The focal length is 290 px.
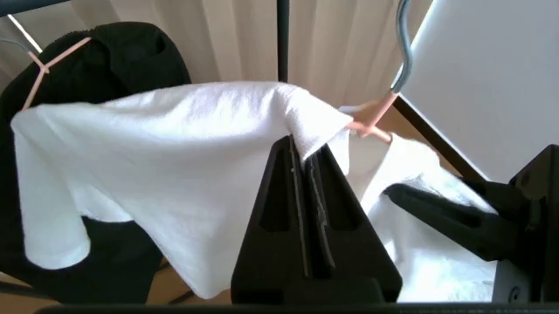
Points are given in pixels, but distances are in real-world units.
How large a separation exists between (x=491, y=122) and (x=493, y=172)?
224 millimetres

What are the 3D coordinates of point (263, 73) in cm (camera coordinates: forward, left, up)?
(99.9, 4.9, 29.8)

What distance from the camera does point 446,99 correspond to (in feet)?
4.03

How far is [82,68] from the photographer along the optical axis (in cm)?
38.4

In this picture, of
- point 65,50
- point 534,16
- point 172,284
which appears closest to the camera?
point 65,50

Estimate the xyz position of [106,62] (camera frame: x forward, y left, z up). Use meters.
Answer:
(0.408, 0.248, 0.139)

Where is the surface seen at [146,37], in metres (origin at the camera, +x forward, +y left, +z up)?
(0.464, 0.217, 0.199)

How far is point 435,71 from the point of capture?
1.22m

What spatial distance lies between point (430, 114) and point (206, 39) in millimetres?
1095

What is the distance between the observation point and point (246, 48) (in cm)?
87.9

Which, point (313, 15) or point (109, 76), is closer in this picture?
point (109, 76)

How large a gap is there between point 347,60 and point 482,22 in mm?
466

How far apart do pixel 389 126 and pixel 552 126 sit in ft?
2.13

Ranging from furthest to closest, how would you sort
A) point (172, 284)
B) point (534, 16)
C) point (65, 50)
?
1. point (172, 284)
2. point (534, 16)
3. point (65, 50)

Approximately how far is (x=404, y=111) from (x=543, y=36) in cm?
67.0

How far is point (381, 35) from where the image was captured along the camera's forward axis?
1095mm

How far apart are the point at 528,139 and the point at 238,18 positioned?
1.07 m

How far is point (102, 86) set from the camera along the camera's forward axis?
0.41 m

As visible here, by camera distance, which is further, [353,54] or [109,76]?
[353,54]

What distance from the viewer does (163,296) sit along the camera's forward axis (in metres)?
1.16

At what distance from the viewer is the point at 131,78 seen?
428 mm

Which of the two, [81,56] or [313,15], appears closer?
[81,56]

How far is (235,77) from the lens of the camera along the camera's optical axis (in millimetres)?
964
